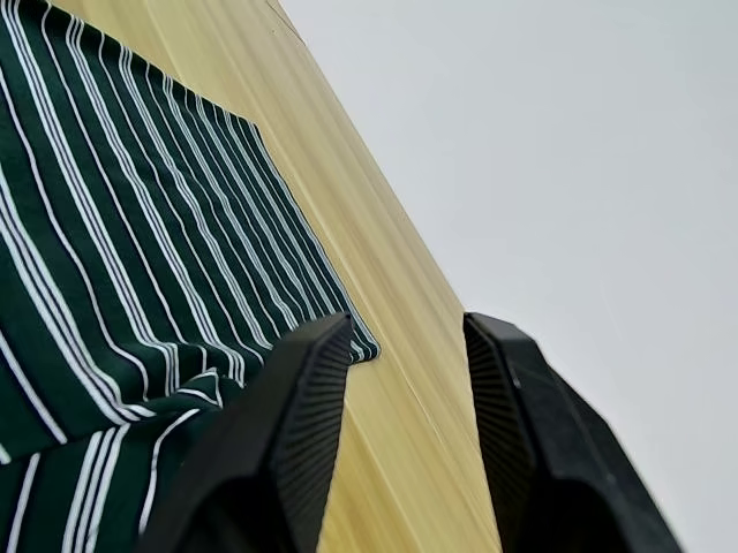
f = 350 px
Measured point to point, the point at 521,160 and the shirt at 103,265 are 61.6 cm apart.
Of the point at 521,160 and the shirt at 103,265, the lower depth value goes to the shirt at 103,265.
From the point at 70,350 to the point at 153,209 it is 11.2 cm.
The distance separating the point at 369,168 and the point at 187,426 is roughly 60.8 cm.
